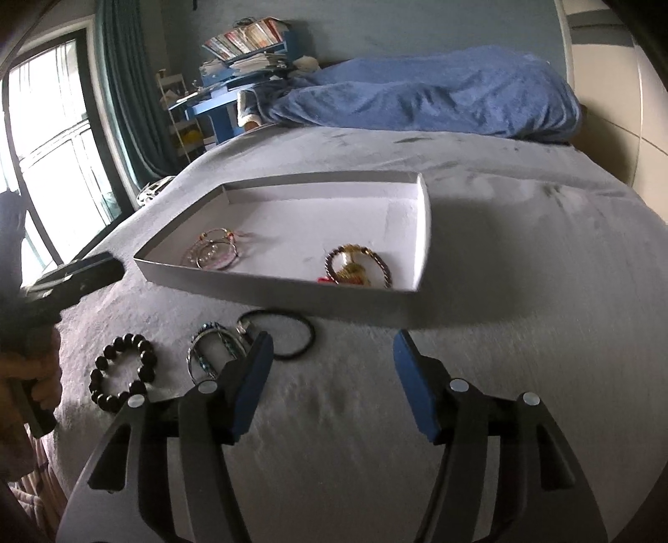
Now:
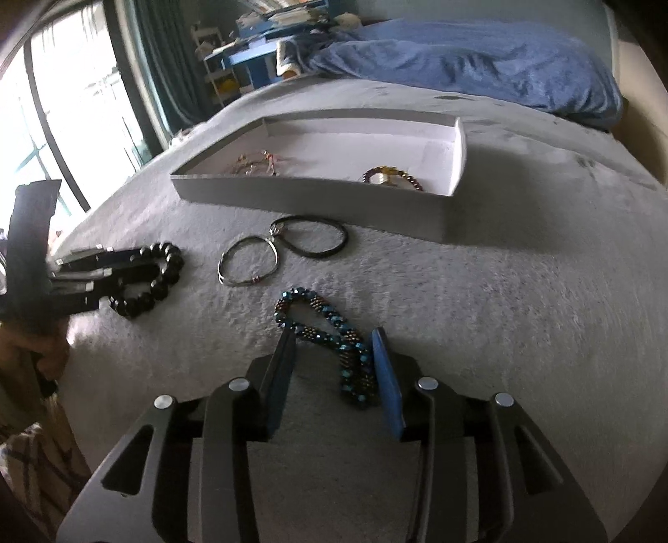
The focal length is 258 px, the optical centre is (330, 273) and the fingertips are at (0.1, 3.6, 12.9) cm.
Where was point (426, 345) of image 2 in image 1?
[400, 442]
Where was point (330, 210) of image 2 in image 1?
[295, 305]
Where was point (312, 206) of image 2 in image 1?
[276, 301]
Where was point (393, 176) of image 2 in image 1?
[356, 253]
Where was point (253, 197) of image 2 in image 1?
[217, 289]
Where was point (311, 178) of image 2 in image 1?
[273, 277]
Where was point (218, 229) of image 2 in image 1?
[186, 321]
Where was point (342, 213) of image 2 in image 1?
[308, 306]
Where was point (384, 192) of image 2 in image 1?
[348, 291]
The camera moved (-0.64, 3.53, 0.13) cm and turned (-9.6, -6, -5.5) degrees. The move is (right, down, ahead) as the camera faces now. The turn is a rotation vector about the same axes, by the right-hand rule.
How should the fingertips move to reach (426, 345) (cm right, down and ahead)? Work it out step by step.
Same point in image 1: (400, 442)
Lens distortion: too large to triangulate
Estimated depth: about 11.2 cm
Right of the camera: about 4.5 cm
Down from the camera: about 3.4 cm
From the fingertips = (right, down, depth) - fingertips = (4.5, 3.4, 11.2) - (0.1, 3.6, 12.9) = (4.4, -0.2, -1.7) cm
Between the fingers? maybe
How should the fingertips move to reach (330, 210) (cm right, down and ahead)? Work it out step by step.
Same point in image 1: (295, 305)
Lens distortion: small
Without the rotation = (295, 305) rotated by (9.6, 6, 5.5) degrees = (322, 259)
Parallax in y = 259 - 210 = 49 px
Pixels from centre = 259 - 273 = -14 px
Depth = (focal length * move down - pixels from centre * move ahead) / parallax = (258 * 3.53 - (-14) * 0.13) / 49 = (910.74 - (-1.82)) / 49 = 912.56 / 49 = 18.6 cm
Right of the camera: about 0.0 cm
Down from the camera: about -4.7 cm
From the fingertips = (right, down, depth) - fingertips = (0.0, -4.7, 18.6) - (0.1, 3.6, 12.9) = (-0.1, -8.3, 5.7) cm
Between the fingers? no
